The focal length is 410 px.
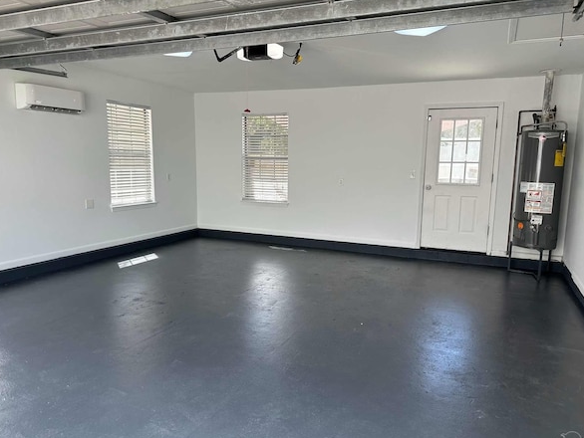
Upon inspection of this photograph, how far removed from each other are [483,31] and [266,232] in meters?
4.49

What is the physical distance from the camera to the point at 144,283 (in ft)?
15.1

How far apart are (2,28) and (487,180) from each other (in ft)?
17.4

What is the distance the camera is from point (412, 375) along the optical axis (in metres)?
2.66

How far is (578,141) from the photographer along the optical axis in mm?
4861

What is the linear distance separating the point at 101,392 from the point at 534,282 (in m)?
4.60

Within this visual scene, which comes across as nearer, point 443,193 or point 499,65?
point 499,65

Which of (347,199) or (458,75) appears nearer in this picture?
(458,75)

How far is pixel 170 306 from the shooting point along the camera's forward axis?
3883 mm

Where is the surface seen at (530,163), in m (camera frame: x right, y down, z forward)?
(2.74, -0.63, 4.74)

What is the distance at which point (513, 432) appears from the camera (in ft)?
6.85

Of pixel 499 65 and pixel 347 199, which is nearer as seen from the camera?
pixel 499 65

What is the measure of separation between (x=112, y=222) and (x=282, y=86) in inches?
123

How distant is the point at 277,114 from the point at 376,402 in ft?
16.9

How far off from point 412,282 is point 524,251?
5.79ft

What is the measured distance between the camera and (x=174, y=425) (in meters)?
2.13

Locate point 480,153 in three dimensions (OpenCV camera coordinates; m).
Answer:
(2.52, -0.87, 5.51)

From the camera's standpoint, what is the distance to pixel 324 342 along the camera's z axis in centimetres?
314

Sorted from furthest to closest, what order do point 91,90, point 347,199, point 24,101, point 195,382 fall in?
point 347,199
point 91,90
point 24,101
point 195,382

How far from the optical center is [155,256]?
5869 millimetres

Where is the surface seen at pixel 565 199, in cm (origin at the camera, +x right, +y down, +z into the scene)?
(340, -24, 512)

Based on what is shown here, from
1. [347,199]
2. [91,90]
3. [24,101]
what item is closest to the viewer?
[24,101]

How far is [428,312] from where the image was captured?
3.82 m
